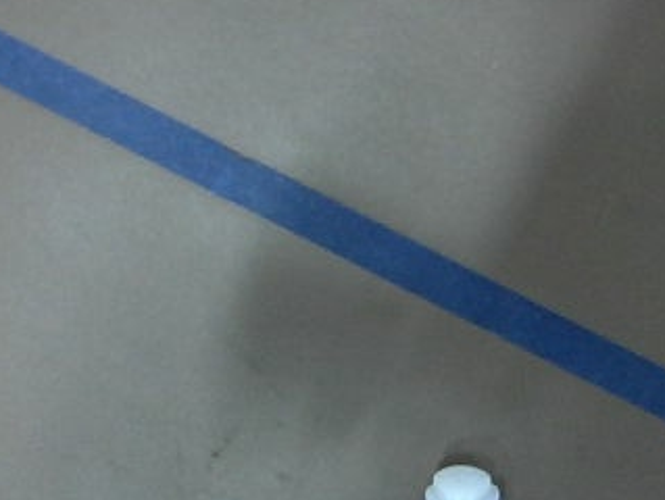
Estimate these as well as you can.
Prompt: If I drew a straight line from the spot at pixel (476,465) to the spot at pixel (540,78), how long would it be in cm?
Response: 8.2cm.

Prompt: Quick one: depth of the spot at pixel (44,407) in cm?
Response: 21.4cm.

Prompt: Please tell me the depth of the spot at pixel (578,173) as seen from the camera. [cm]
Response: 18.8cm.

Prompt: what's the real distance the spot at pixel (244,46) to the spot at pixel (280,86)
[cm]
Response: 1.0cm.

Prompt: Check whether the distance from the camera to the spot at pixel (244,46) exceeds 10cm.
Response: Yes.

Prompt: What's the distance to the spot at pixel (476,465) from the camera position in cm?
Response: 20.4cm.

